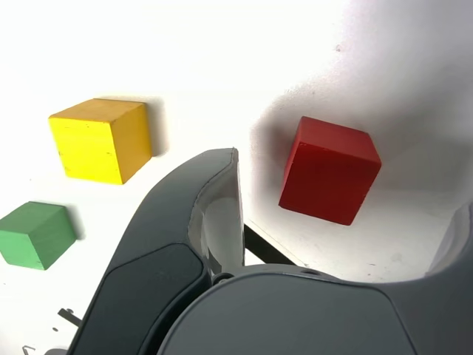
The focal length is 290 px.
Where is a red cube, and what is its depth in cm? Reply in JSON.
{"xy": [328, 171], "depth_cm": 14.0}
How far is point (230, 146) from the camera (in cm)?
19.0
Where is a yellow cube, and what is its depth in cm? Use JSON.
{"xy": [102, 140], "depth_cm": 16.1}
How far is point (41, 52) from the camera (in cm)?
18.8
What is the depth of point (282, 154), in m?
0.185
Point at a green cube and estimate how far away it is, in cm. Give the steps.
Position in the image: (35, 234)
Edges: (33, 268), (42, 203)
Apparent size = √((42 − 33)² + (268 − 203)²) = 66 px
Physical size ≈ 5.6 cm
Distance = focal length × physical size ÷ apparent size = 290 × 5.6 ÷ 66 = 24.6 cm
